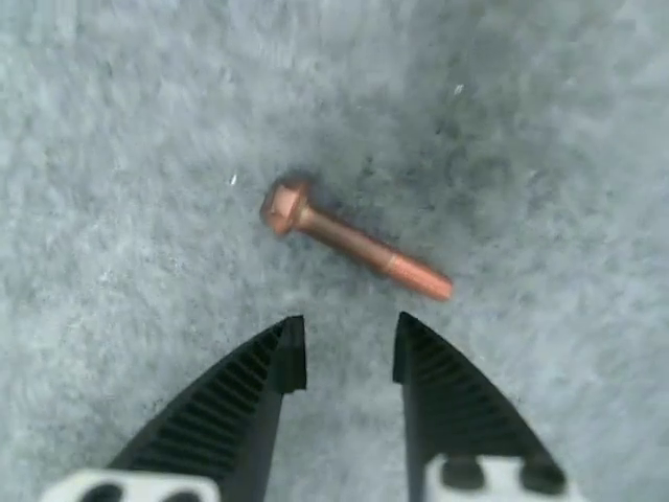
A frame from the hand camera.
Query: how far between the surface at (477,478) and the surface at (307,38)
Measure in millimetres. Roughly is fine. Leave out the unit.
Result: 130
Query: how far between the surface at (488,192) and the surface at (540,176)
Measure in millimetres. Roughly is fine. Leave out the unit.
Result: 20
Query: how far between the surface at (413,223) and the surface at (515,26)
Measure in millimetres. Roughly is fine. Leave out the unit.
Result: 73
